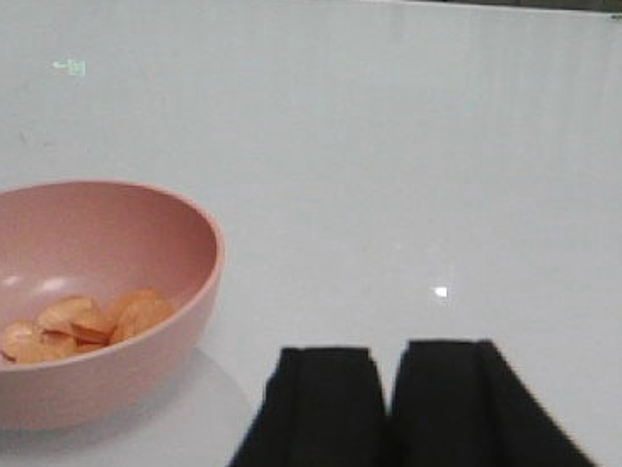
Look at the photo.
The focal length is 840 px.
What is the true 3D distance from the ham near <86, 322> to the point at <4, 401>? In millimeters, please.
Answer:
around 76 mm
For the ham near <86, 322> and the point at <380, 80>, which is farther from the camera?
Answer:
the point at <380, 80>
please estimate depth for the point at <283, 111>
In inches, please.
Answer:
around 25 in
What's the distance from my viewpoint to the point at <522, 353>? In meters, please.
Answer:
around 0.39 m
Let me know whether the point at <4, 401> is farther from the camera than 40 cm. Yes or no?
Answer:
no
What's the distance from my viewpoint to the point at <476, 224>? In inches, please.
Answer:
around 19 in
